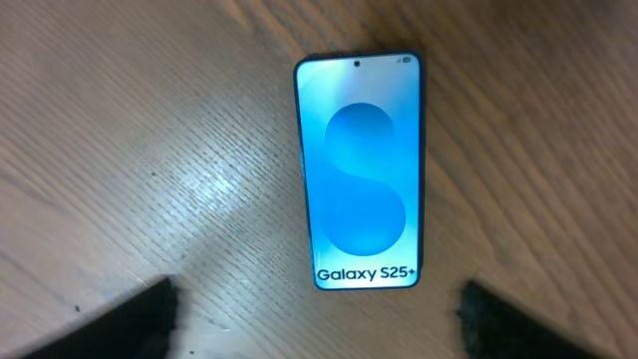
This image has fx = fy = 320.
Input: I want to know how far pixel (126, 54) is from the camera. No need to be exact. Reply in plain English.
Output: Pixel (126, 54) has a depth from the camera of 8 inches.
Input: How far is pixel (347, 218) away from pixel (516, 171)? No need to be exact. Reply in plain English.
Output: In the real scene, pixel (347, 218) and pixel (516, 171) are separated by 5 inches, point to point.
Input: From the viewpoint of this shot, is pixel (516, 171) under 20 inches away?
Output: Yes
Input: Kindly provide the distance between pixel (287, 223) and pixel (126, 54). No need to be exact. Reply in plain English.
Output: The 3D distance between pixel (287, 223) and pixel (126, 54) comes to 6 inches.
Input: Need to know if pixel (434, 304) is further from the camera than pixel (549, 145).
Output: Yes
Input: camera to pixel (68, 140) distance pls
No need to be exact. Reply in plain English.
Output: The photo places pixel (68, 140) at a depth of 8 inches.
